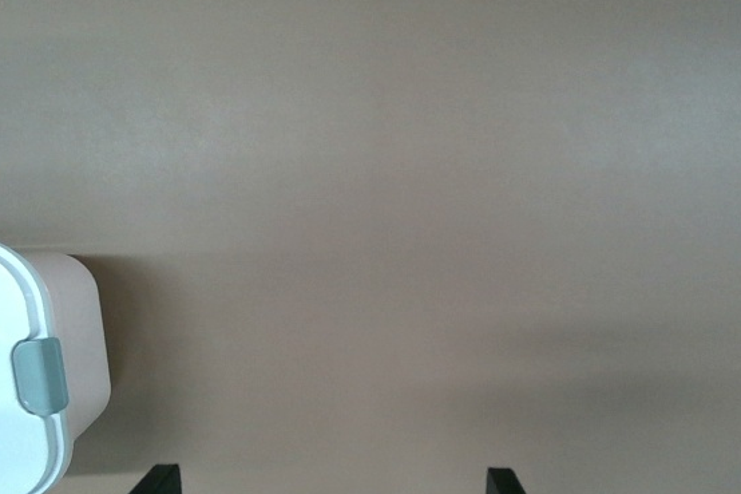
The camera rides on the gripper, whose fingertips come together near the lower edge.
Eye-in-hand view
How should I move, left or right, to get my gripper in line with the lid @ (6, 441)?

left

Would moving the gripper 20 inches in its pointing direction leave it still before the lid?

No.

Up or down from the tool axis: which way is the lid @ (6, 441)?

Down.

